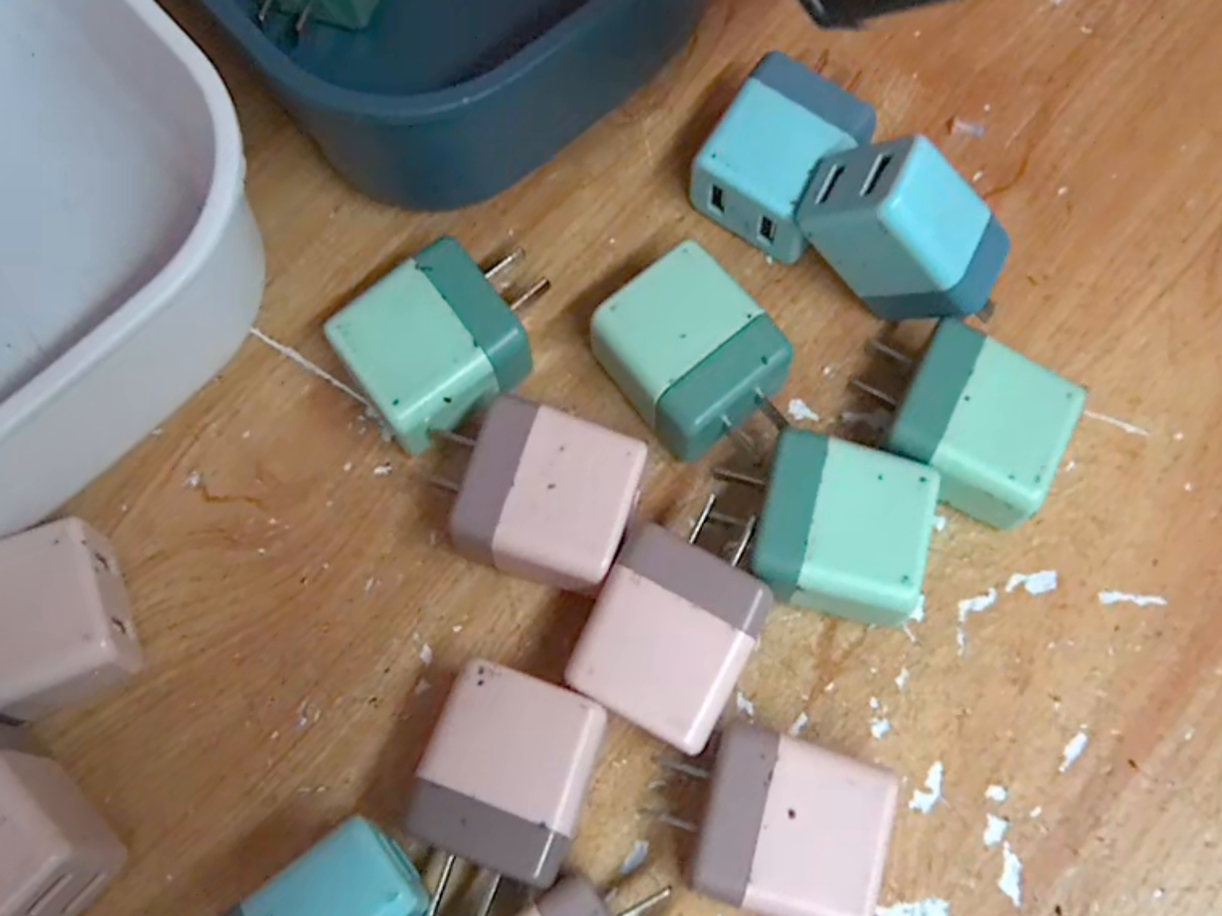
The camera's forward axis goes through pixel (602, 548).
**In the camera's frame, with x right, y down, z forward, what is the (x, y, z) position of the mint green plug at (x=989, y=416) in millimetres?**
(100, -29, 297)

